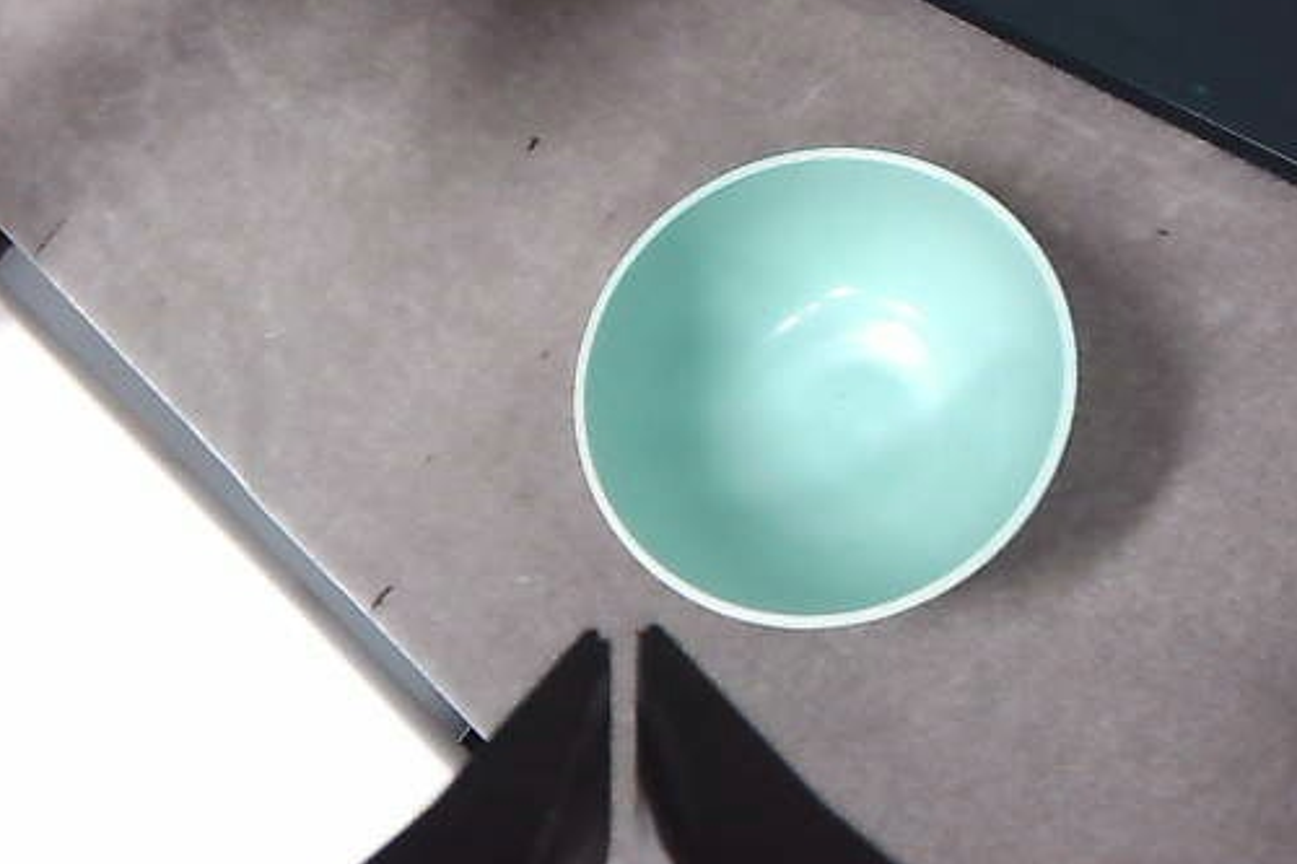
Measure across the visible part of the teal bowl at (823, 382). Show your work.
Actual size ≈ 12.3 cm
Edges: (577, 387), (1075, 387)
Apparent size = 1075 - 577 = 498 px
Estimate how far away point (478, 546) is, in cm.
36.0
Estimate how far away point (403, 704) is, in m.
0.354
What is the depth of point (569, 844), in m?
0.089
